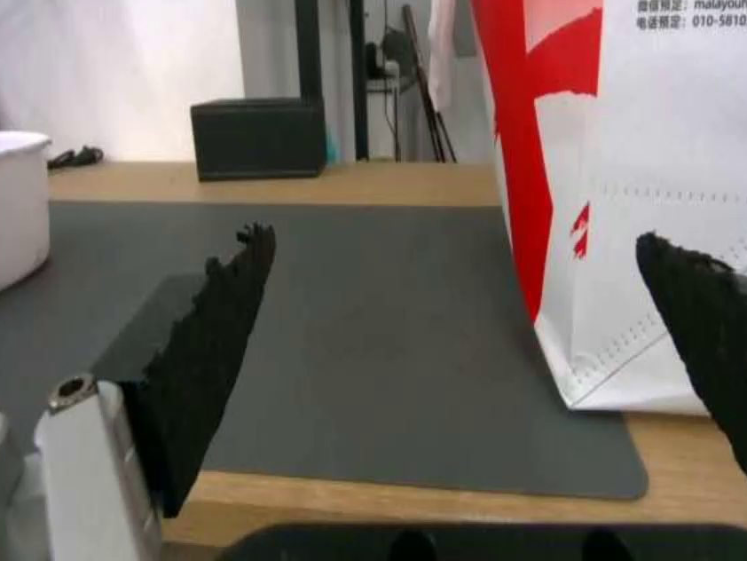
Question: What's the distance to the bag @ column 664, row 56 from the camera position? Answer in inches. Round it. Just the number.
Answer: 8

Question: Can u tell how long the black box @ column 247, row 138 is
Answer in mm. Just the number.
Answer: 212

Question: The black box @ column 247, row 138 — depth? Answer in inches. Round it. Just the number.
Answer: 28

